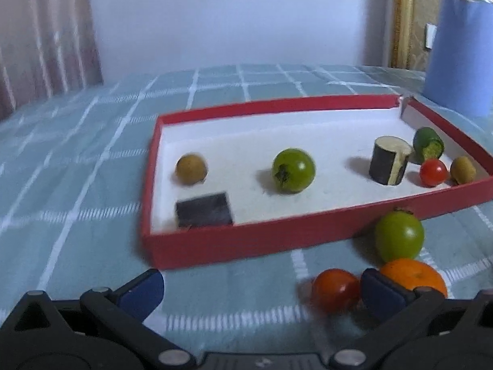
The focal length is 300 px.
the brownish round fruit at pixel (191, 170) distance from lens:
23.8 cm
the small red tomato at pixel (432, 172) ↔ the brownish round fruit at pixel (191, 170) distance:
20.9 cm
the round orange at pixel (412, 274) range from camera:
13.3 cm
